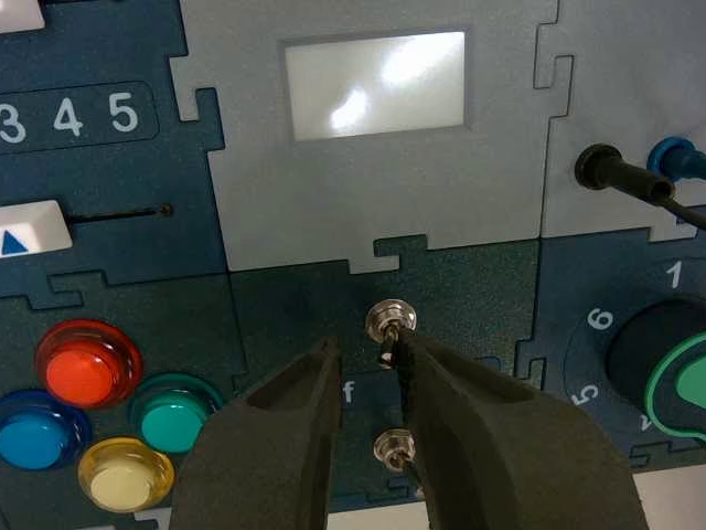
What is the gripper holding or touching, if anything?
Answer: The gripper's jaws are at the upper metal toggle switch, and they seem to be touching its lever.
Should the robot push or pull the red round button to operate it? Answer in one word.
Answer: Push
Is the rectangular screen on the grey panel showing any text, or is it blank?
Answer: Blank, with light reflections
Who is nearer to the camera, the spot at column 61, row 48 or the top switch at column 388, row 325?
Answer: the spot at column 61, row 48
